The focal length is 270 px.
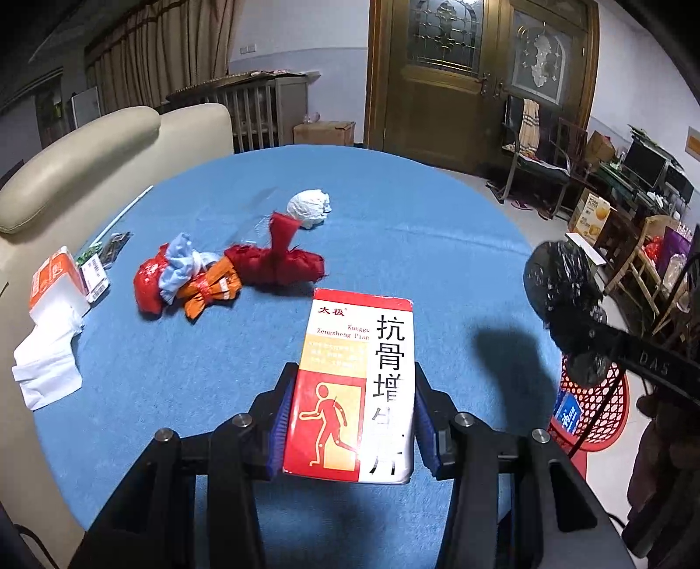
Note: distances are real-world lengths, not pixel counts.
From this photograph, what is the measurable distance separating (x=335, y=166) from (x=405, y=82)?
2.173 metres

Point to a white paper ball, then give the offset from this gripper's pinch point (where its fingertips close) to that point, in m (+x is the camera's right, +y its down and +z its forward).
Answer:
(309,208), offset (-0.051, -0.156, 0.206)

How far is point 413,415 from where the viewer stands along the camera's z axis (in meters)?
0.092

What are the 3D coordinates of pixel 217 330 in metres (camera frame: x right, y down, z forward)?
(-0.126, 0.029, 0.238)

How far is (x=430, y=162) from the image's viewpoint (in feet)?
7.702

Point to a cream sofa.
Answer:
[88, 158]

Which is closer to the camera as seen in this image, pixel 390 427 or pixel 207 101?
pixel 390 427

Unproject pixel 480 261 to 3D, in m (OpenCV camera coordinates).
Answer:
(0.172, -0.051, 0.319)

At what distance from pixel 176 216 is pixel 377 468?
49.7 centimetres

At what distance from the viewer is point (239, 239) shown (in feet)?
1.115

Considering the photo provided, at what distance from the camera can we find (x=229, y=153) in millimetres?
847

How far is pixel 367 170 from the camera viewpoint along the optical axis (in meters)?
0.521

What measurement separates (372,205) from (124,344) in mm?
397

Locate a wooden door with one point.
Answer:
(460, 79)

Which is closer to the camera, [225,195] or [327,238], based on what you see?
[327,238]

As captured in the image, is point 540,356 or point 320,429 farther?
point 540,356

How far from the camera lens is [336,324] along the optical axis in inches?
4.43

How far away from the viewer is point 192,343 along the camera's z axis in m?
0.226

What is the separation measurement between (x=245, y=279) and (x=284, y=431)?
219 mm

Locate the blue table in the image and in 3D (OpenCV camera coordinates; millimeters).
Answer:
[394,245], at (58, -70, 334)

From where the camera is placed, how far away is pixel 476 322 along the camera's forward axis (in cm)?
24.9
